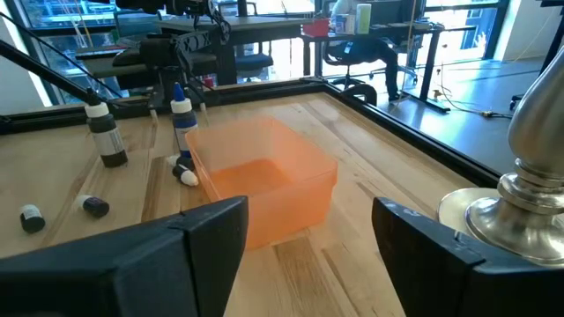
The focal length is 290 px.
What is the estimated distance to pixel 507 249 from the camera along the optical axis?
0.708ft

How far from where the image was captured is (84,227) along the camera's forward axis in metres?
0.312

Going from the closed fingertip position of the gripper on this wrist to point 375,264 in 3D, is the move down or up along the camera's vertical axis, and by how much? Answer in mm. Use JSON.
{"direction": "down", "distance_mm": 77}

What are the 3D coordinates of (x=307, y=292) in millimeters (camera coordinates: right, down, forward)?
(15, 110, 234)

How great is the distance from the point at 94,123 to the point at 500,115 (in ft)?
10.341

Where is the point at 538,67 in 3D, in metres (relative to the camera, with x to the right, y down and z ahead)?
(3.517, -1.297, 3.984)

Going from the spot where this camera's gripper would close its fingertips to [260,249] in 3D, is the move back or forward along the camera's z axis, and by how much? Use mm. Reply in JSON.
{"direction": "forward", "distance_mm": 168}

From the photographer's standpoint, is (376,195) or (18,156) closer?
(376,195)

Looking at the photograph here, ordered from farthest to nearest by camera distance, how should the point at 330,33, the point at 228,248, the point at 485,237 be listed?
the point at 330,33, the point at 485,237, the point at 228,248

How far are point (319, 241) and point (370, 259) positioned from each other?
0.051 m

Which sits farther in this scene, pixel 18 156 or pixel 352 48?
pixel 352 48

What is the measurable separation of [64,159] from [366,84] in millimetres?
588

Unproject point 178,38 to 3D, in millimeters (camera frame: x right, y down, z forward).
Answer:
(-228, -251, 589)

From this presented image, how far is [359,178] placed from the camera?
1.255ft

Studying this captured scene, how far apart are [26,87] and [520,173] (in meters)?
3.363

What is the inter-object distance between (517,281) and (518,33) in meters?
5.098

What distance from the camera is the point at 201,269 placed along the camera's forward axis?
0.063 metres

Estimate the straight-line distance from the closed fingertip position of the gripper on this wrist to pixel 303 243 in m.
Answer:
0.185

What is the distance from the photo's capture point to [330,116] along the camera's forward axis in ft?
1.912

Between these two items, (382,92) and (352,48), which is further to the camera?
(382,92)

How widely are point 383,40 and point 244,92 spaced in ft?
7.987

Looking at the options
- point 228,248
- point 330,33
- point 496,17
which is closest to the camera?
point 228,248

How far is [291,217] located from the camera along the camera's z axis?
0.279 metres

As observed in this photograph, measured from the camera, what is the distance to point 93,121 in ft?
1.299

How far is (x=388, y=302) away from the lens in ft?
0.735

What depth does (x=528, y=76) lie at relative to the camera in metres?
3.648

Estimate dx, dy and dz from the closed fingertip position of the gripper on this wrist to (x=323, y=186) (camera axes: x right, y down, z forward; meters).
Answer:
(0.024, 0.008, 0.170)
